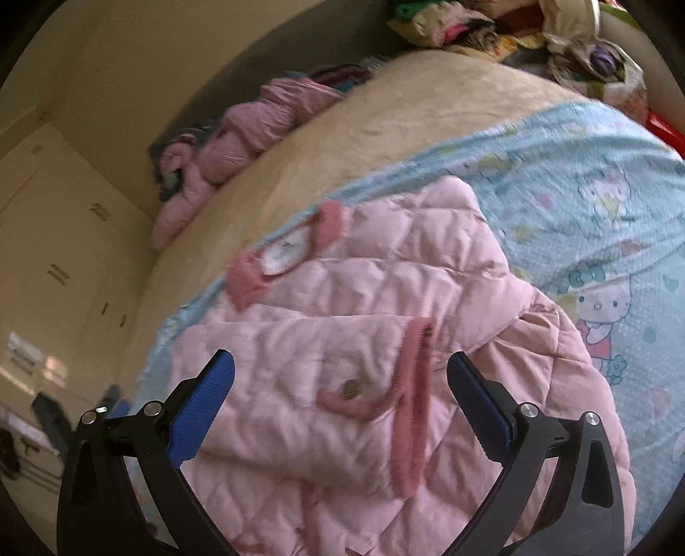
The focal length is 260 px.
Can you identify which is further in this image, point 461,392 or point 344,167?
point 344,167

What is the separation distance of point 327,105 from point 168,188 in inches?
40.14

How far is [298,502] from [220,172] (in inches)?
54.54

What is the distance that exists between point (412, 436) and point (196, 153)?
1.602 meters

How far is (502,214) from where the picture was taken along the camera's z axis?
27.1cm

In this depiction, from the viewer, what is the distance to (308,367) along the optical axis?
0.223 meters

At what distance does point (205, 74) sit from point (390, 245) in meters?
2.103

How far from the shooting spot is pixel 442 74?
2.051 feet

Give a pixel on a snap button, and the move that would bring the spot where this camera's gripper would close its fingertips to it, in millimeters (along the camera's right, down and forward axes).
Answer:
(352,388), offset (8, 46, 61)

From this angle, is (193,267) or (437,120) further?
(193,267)

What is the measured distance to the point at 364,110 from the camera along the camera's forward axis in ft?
2.432

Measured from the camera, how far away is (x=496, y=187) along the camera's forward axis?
0.967ft

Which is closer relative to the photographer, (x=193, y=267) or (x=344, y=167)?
(x=344, y=167)

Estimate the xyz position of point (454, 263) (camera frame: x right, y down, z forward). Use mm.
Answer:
(102, -17, 223)

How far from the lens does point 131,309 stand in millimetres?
1758

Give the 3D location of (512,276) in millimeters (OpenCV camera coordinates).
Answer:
(148, -5, 193)

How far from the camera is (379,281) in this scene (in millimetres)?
256

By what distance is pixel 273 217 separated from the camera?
0.607 m

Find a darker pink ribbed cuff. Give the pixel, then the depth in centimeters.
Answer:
[413, 406], 16.8 centimeters
